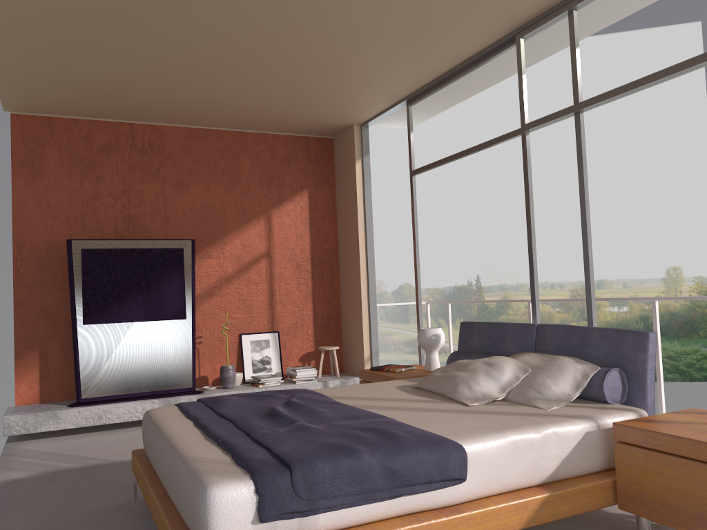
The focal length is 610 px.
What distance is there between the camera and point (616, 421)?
9.16ft

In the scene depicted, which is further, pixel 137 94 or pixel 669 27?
pixel 669 27

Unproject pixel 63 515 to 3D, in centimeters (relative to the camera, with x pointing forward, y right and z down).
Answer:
(354, -168, 145)

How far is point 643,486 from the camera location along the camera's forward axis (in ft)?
8.66

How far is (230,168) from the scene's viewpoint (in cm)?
698

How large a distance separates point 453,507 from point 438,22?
3400 mm

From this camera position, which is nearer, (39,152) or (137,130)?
(39,152)

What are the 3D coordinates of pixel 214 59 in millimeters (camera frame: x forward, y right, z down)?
(4978, -1131, -1670)

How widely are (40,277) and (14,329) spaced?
554mm

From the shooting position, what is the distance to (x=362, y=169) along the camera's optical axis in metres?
7.05

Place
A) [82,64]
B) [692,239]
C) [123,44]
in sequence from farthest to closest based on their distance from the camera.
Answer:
1. [692,239]
2. [82,64]
3. [123,44]

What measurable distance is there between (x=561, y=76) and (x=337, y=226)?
60.4 feet

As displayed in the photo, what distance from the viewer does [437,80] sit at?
5633mm

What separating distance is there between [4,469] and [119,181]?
3050 mm

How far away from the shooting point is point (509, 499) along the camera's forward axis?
2579mm

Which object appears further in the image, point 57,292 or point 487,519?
point 57,292

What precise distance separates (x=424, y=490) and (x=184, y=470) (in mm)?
948

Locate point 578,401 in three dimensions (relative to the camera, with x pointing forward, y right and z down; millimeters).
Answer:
(3288, 1210, 736)

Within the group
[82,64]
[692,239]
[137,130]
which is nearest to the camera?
[82,64]

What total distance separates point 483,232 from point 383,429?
2129cm

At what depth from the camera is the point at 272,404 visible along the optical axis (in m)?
3.43

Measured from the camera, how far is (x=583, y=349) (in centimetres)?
356

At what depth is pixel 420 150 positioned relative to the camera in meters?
24.0
